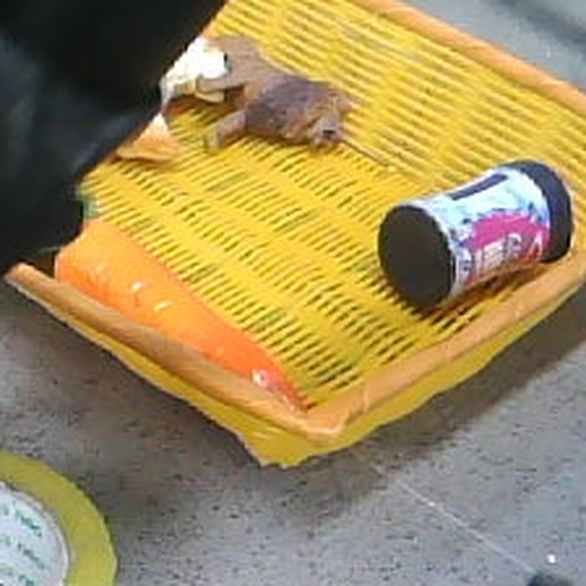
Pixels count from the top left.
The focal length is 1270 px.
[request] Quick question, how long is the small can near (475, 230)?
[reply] 8.9 cm
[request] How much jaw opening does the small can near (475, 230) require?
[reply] 4.4 cm
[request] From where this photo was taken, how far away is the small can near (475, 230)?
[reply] 54.6 cm
